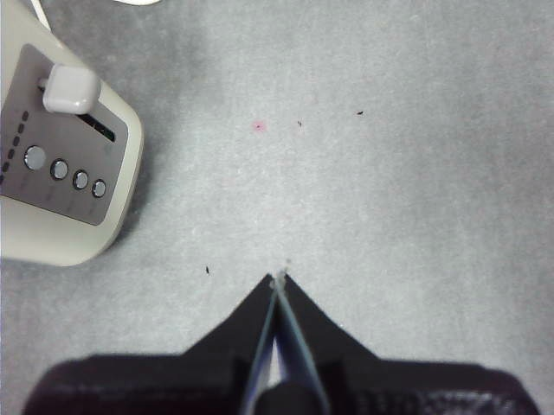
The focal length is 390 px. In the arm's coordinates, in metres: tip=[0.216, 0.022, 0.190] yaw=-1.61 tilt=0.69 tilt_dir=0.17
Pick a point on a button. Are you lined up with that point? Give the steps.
Button: at (35, 156)
Spot straight below the gripper: (319, 307)
Error right in the picture: about -0.152 m
Error up in the picture: about 0.077 m
Picture right, in the arm's axes = (cos(yaw), sin(yaw)) = (cos(-1.61), sin(-1.61)) = (-0.039, -0.999)
Picture up, in the arm's axes = (-sin(yaw), cos(yaw)) = (0.999, -0.039)
Move = error right * picture right + error up * picture up = -0.152 * (-0.039, -0.999) + 0.077 * (0.999, -0.039) = (0.083, 0.149) m
Goal = tip + move = (0.216, 0.022) + (0.083, 0.149) = (0.299, 0.171) m
Distance to move = sqrt(0.083^2 + 0.149^2) = 0.171 m
Lined up (within 0.02 m)? 0.171 >= 0.02, so no
